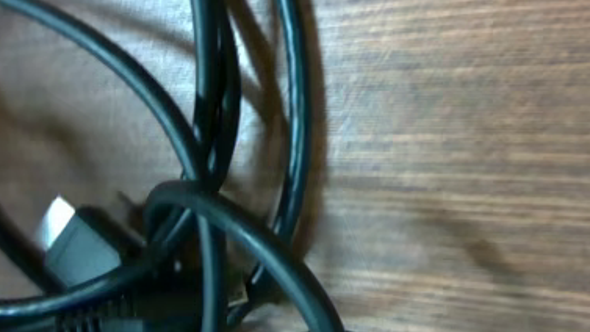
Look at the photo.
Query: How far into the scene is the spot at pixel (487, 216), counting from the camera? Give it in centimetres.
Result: I'd estimate 11.2 centimetres.
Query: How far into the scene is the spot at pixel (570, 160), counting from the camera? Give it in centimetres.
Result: I'd estimate 10.3 centimetres.
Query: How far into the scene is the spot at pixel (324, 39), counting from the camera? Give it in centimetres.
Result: I'd estimate 12.5 centimetres.
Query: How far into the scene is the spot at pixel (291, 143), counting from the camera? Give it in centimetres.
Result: I'd estimate 12.8 centimetres.
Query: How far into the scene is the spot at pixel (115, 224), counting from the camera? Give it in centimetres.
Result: I'd estimate 16.0 centimetres.
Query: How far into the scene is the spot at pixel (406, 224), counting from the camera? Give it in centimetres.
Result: I'd estimate 12.1 centimetres.
